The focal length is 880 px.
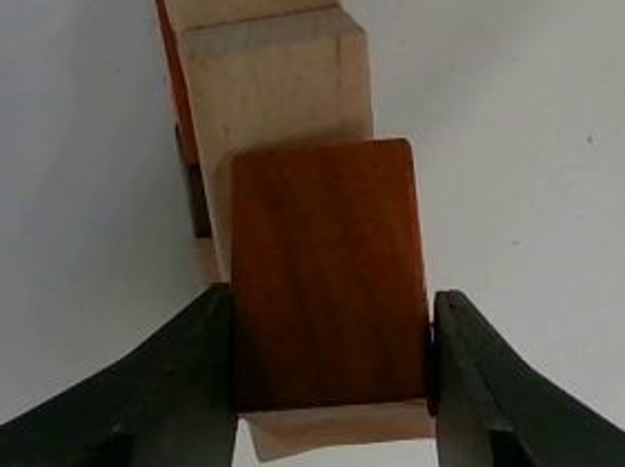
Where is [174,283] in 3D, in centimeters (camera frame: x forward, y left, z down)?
(24.4, 3.8, 1.4)

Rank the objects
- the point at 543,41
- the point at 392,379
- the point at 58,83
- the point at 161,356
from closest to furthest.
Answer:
the point at 161,356 → the point at 392,379 → the point at 58,83 → the point at 543,41

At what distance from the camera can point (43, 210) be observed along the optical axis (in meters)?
0.225

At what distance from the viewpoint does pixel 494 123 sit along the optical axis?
243mm

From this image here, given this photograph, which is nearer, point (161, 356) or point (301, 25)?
point (161, 356)

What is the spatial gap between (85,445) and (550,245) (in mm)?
210

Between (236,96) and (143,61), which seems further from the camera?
(143,61)

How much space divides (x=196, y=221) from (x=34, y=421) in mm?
135

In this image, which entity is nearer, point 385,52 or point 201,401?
point 201,401

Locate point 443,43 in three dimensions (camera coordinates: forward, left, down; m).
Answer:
(0.227, -0.035, -0.050)

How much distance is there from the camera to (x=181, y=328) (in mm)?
123

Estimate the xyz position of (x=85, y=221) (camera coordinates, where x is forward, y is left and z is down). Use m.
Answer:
(0.229, 0.058, -0.003)

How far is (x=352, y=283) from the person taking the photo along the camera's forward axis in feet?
0.437

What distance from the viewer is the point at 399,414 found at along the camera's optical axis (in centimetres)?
13.8

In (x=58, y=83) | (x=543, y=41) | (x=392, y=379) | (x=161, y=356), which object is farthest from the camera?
(x=543, y=41)

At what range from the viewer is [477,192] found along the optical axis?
25.3cm

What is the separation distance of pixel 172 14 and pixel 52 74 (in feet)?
0.232

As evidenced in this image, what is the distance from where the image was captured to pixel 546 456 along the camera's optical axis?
7.7 cm

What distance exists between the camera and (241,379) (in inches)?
5.25

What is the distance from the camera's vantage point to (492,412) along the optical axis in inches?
3.55

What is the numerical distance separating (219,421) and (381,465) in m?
0.185

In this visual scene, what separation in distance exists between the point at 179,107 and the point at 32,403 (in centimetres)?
10.7
